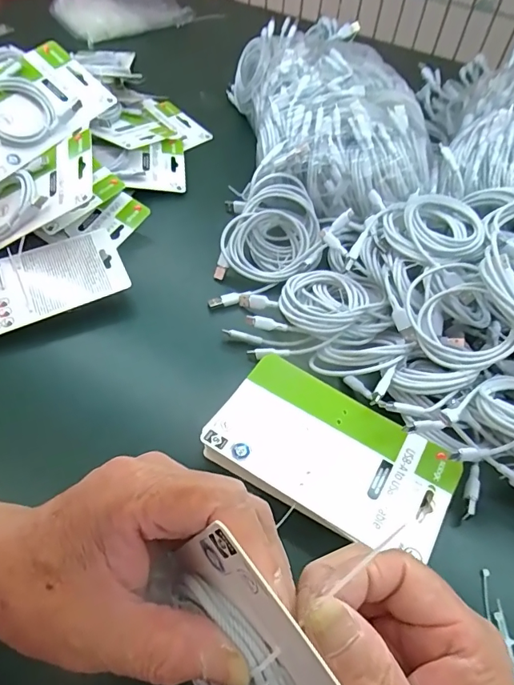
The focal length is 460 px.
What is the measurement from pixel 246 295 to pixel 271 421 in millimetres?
157

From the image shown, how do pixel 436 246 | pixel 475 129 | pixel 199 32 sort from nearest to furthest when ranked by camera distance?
pixel 436 246
pixel 475 129
pixel 199 32

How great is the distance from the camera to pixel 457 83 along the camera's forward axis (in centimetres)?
65.5

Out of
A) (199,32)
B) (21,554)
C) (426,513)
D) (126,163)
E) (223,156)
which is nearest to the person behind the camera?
(21,554)

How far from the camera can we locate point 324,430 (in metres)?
0.366

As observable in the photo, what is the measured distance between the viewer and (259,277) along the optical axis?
48.6 centimetres

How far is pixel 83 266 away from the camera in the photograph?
47.5 cm

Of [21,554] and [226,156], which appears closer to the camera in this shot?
[21,554]

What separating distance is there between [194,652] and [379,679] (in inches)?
2.60

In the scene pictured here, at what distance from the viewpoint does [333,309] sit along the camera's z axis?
428mm

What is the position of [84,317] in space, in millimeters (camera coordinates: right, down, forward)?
(-170, -25, 455)

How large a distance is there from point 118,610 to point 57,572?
0.094 ft

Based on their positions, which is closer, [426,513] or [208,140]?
[426,513]

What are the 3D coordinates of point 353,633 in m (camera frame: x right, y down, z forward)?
(0.035, 0.105, 0.168)

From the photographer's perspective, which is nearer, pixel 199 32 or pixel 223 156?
pixel 223 156

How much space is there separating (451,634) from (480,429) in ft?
0.754

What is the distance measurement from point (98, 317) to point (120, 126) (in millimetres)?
283

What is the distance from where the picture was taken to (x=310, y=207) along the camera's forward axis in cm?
50.8

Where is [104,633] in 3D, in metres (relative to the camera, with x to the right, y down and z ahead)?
(-0.055, 0.106, 0.168)

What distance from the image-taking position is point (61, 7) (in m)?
0.815

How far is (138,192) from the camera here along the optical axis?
0.572 metres

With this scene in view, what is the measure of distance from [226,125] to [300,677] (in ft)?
2.302

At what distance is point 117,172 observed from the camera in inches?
22.08
